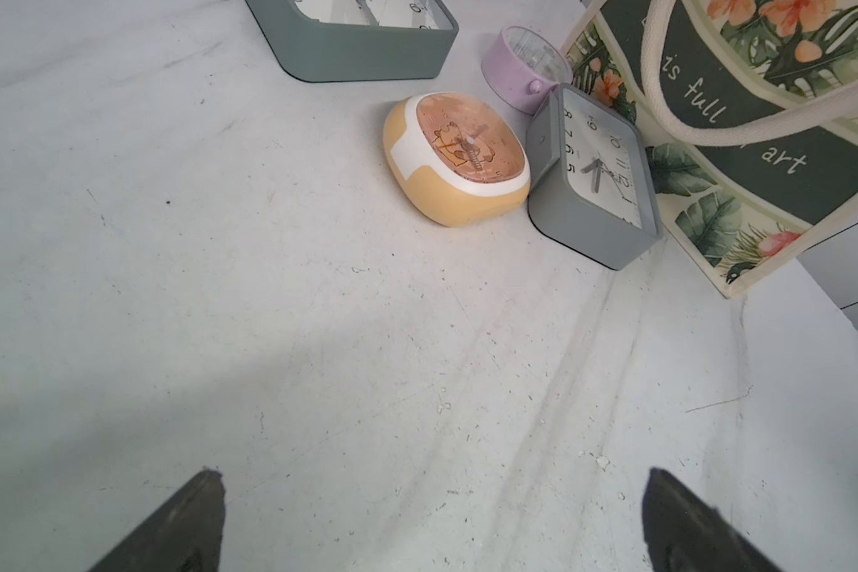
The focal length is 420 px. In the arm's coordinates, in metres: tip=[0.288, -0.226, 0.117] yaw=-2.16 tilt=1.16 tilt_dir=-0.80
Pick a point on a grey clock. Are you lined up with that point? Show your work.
Grey clock: at (592, 177)
Spot straight below the gripper: (312, 532)
Offset right in the image ≈ 0.173 m
Offset up in the image ≈ 0.220 m
Image right, in the arm's axes = (cos(yaw), sin(yaw)) = (cos(-2.16), sin(-2.16)) = (-0.556, -0.831)
Image up, in the arm's axes = (-sin(yaw), cos(yaw)) = (0.831, -0.556)
Move = offset right · image right + offset up · image up = 0.173 · (-0.556, -0.831) + 0.220 · (0.831, -0.556) = (0.087, -0.266) m
Target = tip + move = (0.288, -0.226) + (0.087, -0.266) = (0.375, -0.492) m
Distance to move = √(0.087² + (-0.266)²) = 0.280 m
Lined up (within 0.02 m)? 0.280 ≥ 0.02, so no
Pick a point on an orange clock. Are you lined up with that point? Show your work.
Orange clock: at (458, 157)
Spot straight below the gripper: (312, 532)
Offset right in the image ≈ 0.054 m
Offset up in the image ≈ 0.187 m
Image right, in the arm's axes = (cos(yaw), sin(yaw)) = (cos(-2.16), sin(-2.16)) = (-0.556, -0.831)
Image up, in the arm's axes = (-sin(yaw), cos(yaw)) = (0.831, -0.556)
Move = offset right · image right + offset up · image up = 0.054 · (-0.556, -0.831) + 0.187 · (0.831, -0.556) = (0.125, -0.149) m
Target = tip + move = (0.288, -0.226) + (0.125, -0.149) = (0.413, -0.375) m
Distance to move = √(0.125² + (-0.149)²) = 0.194 m
Lined up (within 0.02 m)? 0.194 ≥ 0.02, so no
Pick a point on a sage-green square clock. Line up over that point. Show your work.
Sage-green square clock: at (353, 6)
Spot straight below the gripper: (312, 532)
Offset right in the image ≈ -0.025 m (measured parallel to the ground, though from here the point appears right of the landing spot)
Offset up in the image ≈ 0.308 m
Image right, in the arm's axes = (cos(yaw), sin(yaw)) = (cos(-2.16), sin(-2.16)) = (-0.556, -0.831)
Image up, in the arm's axes = (-sin(yaw), cos(yaw)) = (0.831, -0.556)
Move = offset right · image right + offset up · image up = -0.025 · (-0.556, -0.831) + 0.308 · (0.831, -0.556) = (0.270, -0.150) m
Target = tip + move = (0.288, -0.226) + (0.270, -0.150) = (0.558, -0.376) m
Distance to move = √(0.270² + (-0.150)²) = 0.309 m
Lined up before the move (within 0.02 m)? 0.309 ≥ 0.02, so no
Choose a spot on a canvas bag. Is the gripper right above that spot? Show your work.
Canvas bag: at (779, 65)
Spot straight below the gripper: (312, 532)
Offset right in the image ≈ 0.266 m
Offset up in the image ≈ 0.268 m
Image right, in the arm's axes = (cos(yaw), sin(yaw)) = (cos(-2.16), sin(-2.16)) = (-0.556, -0.831)
Image up, in the arm's axes = (-sin(yaw), cos(yaw)) = (0.831, -0.556)
Move = offset right · image right + offset up · image up = 0.266 · (-0.556, -0.831) + 0.268 · (0.831, -0.556) = (0.075, -0.370) m
Target = tip + move = (0.288, -0.226) + (0.075, -0.370) = (0.363, -0.596) m
Distance to move = √(0.075² + (-0.370)²) = 0.378 m
Lined up (within 0.02 m)? 0.378 ≥ 0.02, so no
